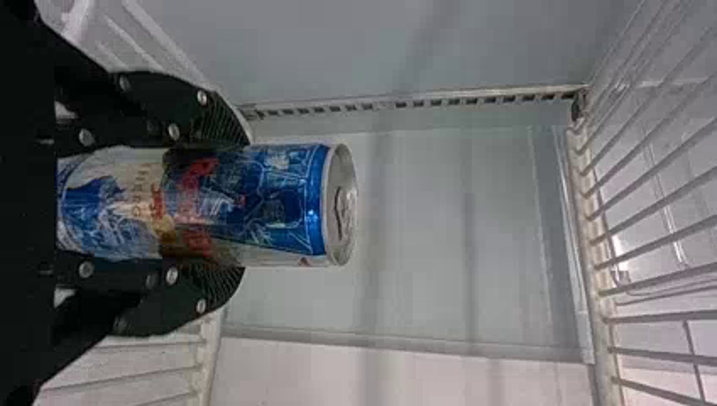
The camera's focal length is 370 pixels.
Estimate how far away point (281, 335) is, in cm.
29.5
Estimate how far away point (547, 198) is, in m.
0.29
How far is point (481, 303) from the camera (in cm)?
27.5
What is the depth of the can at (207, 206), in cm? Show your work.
Actual size ≈ 4.4 cm
Opposite edges: (207, 151), (207, 256)
Size in the image = 256 − 151 = 105 px
Depth = focal length × actual size ÷ size in the image = 370 × 4.4 ÷ 105 = 15.5 cm
